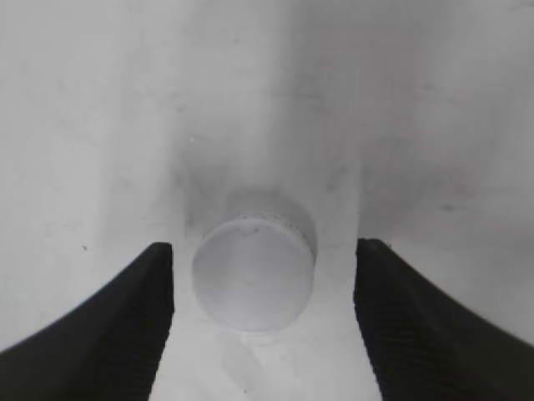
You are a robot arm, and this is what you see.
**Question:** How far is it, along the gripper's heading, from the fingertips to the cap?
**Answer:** Approx. 1.3 centimeters.

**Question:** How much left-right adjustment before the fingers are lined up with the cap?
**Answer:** Left: 0.3 centimeters.

